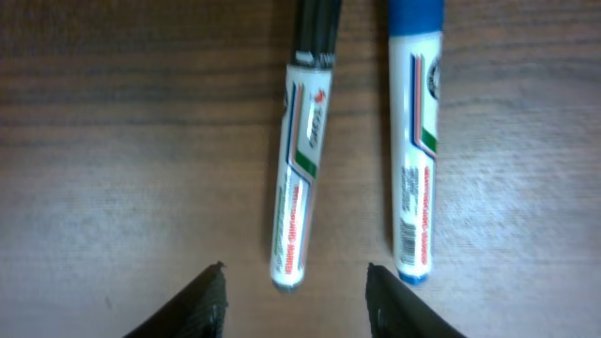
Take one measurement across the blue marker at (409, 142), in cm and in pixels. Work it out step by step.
True size ≈ 1.4 cm
Edge pixels: (392, 142), (436, 142)
Size in the image = 436 - 392 = 44 px
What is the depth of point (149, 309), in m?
0.18
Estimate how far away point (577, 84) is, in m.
0.10
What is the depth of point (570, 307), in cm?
14.7
